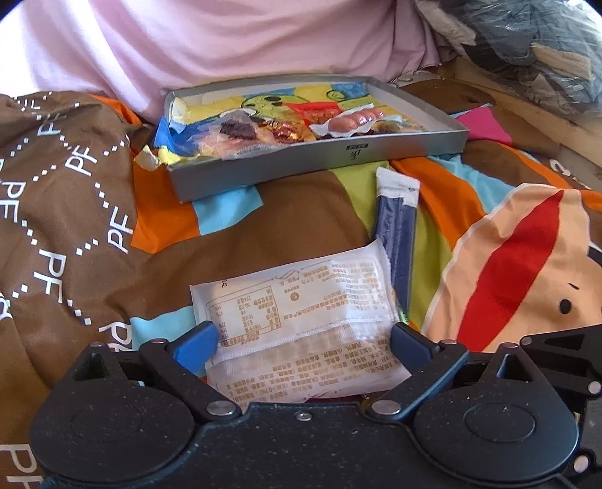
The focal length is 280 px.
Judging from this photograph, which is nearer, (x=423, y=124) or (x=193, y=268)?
(x=193, y=268)

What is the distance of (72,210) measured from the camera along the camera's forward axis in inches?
5.85

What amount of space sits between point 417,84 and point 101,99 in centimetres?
49.6

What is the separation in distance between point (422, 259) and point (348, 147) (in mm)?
119

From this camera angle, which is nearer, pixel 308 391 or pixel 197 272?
pixel 308 391

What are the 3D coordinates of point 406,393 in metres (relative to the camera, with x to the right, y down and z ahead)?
(0.027, 0.035, 0.065)

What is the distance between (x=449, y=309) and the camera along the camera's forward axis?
0.203 meters

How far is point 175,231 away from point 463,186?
0.282 metres

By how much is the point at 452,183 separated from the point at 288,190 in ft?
0.562

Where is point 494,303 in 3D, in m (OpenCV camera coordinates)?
(0.169, 0.040, 0.207)

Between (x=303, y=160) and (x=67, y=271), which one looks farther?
(x=303, y=160)

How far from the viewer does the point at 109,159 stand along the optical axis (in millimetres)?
188

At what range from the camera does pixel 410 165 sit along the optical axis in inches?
10.97

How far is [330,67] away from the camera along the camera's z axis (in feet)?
1.317

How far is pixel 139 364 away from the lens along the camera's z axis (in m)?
0.081

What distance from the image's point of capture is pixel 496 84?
416 millimetres

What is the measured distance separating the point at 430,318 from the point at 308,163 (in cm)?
16.5

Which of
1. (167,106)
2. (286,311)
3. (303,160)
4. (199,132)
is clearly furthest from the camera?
(167,106)

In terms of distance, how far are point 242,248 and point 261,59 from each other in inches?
13.08

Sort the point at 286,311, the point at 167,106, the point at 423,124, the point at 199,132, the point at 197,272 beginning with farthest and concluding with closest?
the point at 423,124
the point at 167,106
the point at 199,132
the point at 197,272
the point at 286,311

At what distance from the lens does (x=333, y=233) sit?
22.0 centimetres

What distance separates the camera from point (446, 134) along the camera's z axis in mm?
273

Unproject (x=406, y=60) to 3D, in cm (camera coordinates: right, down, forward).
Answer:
(21.2, -41.3, 44.8)
